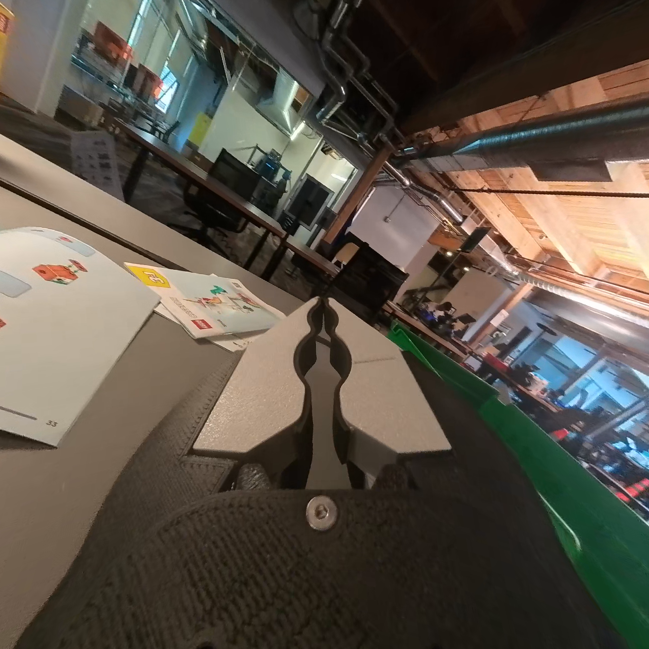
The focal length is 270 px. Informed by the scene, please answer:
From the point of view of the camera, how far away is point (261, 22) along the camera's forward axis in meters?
3.586

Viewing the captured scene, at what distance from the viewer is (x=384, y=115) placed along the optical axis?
412.3 centimetres

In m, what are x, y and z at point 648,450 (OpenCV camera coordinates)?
(4.589, 1.785, 3.860)

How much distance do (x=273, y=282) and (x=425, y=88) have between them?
11.572 feet

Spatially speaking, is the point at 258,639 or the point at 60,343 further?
the point at 60,343

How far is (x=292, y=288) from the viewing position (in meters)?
3.954

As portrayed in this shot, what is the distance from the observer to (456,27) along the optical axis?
2930 millimetres

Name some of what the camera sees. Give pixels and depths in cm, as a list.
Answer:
- open instruction booklet [70, 333]: 16.6 cm

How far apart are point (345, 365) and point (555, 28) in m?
3.765

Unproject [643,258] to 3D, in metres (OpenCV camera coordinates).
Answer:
(4.288, -0.884, 3.661)

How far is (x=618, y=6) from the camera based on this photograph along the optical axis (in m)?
1.826

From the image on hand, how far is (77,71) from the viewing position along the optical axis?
153.99 inches

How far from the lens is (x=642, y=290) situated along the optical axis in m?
4.562

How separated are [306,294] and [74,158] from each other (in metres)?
2.770

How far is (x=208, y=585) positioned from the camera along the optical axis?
4.2cm

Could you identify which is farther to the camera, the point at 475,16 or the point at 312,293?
the point at 475,16

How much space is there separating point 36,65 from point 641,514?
322.74 inches

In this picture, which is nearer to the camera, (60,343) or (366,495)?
(366,495)
